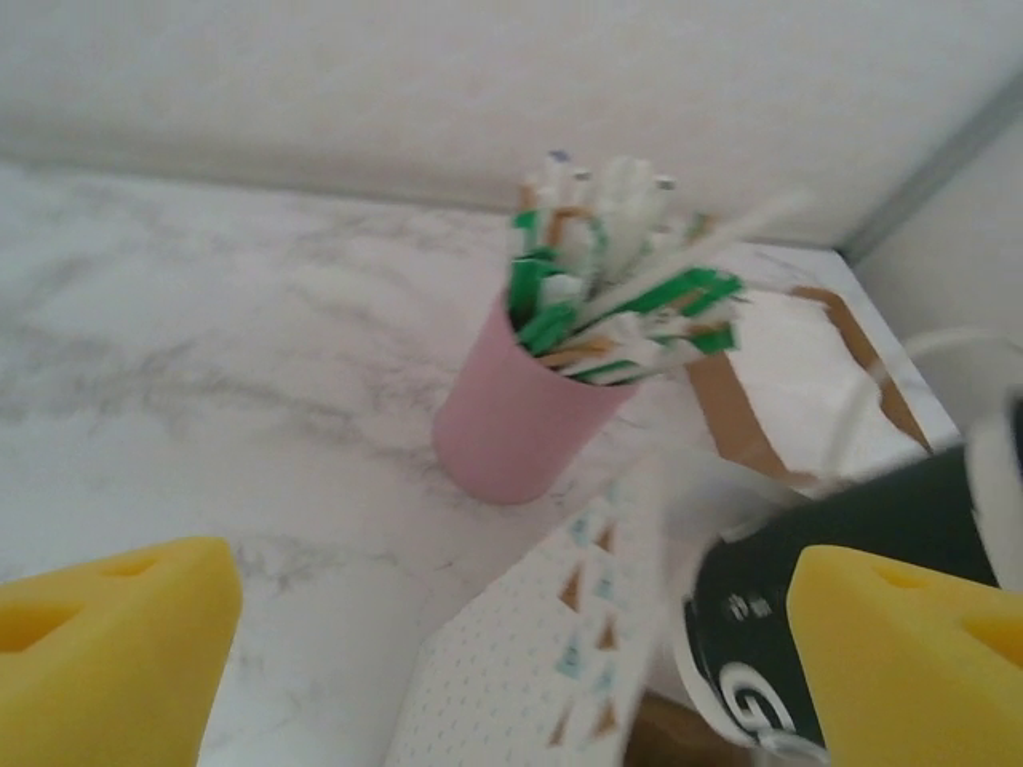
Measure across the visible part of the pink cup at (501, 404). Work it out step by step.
Physical span ≈ 9.3 cm
Edges: (459, 376), (574, 453)
Span in pixels = √((574 - 459)² + (453 - 376)²) = 138 px
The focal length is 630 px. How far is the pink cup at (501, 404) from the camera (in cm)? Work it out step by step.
Depth = focal length × physical span / span in pixels = 630 × 9.3 / 138 = 42.5 cm
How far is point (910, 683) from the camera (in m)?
0.068
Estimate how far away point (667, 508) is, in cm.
18.5
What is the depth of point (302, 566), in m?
0.391
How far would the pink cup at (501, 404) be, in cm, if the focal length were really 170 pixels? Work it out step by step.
Depth = focal length × physical span / span in pixels = 170 × 9.3 / 138 = 11.5 cm
